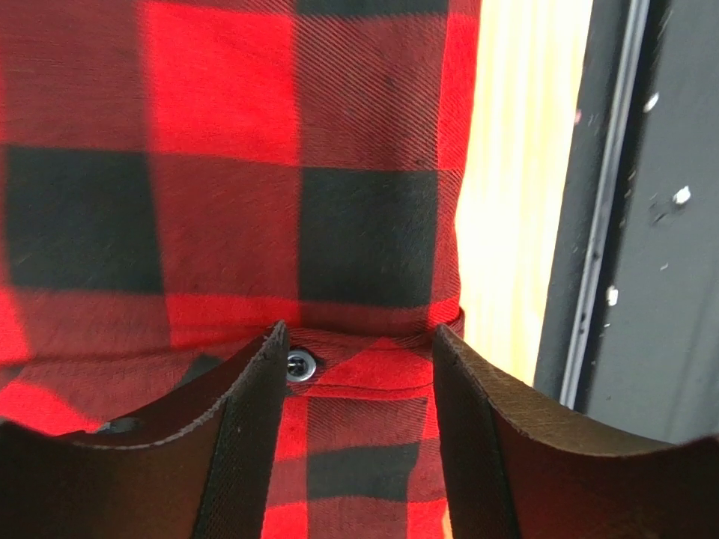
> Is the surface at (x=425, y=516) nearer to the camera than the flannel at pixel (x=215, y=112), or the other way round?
I'd say the flannel at pixel (x=215, y=112).
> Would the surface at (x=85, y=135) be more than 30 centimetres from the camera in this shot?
no
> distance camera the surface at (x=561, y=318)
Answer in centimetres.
I'd say 19.1 centimetres.
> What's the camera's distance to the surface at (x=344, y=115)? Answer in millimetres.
The depth is 139 millimetres.
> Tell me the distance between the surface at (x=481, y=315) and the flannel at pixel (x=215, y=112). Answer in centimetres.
Around 11.9 centimetres.
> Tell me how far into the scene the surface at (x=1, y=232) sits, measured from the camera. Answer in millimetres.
Roughly 142 millimetres from the viewpoint.
